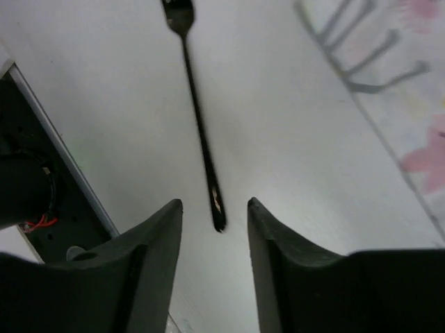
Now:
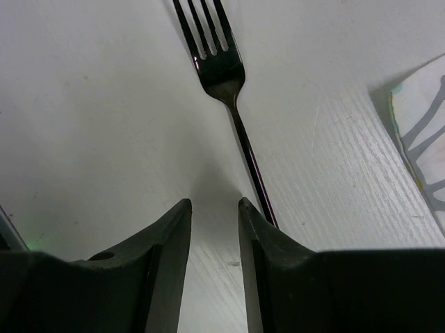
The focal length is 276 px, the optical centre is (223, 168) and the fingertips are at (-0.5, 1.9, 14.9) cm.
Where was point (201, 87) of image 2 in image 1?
[166, 21]
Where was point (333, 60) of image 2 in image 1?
out of view
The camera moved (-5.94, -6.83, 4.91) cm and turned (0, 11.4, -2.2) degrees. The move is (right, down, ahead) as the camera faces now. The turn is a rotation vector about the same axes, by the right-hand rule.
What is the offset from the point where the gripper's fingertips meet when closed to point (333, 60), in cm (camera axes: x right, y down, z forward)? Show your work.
In image 1: out of view, so can't triangulate
Depth ~ 13.2 cm
Right of the camera = (x - centre x) * depth / focal length = (333 - 223) * 13.2 / 276 = 5.3 cm
Down from the camera = (y - centre y) * depth / focal length = (60 - 168) * 13.2 / 276 = -5.2 cm
Offset = (right, down, depth) - fingertips = (5.3, -5.2, 13.2) - (-0.5, 1.9, 14.9) = (5.8, -7.1, -1.7) cm
If I closed now, would that point be between the fingertips? no
